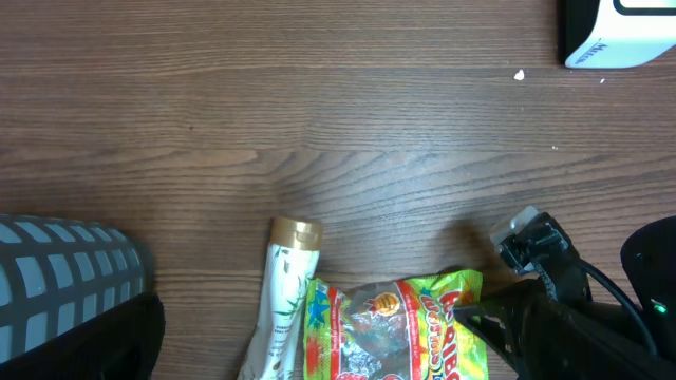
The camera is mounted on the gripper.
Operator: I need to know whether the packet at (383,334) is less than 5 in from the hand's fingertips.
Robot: No.
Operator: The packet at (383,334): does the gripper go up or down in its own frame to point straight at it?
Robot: Move down.
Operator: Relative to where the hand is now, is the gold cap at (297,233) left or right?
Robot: The gold cap at (297,233)? left.
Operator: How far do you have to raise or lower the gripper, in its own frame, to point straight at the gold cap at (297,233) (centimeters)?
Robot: You'd move 9.5 cm down.
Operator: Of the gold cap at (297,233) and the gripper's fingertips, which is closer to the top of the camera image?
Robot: The gold cap at (297,233) is closer to the top edge than the gripper's fingertips.
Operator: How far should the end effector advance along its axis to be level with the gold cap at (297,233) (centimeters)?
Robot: 18.4 cm ahead.
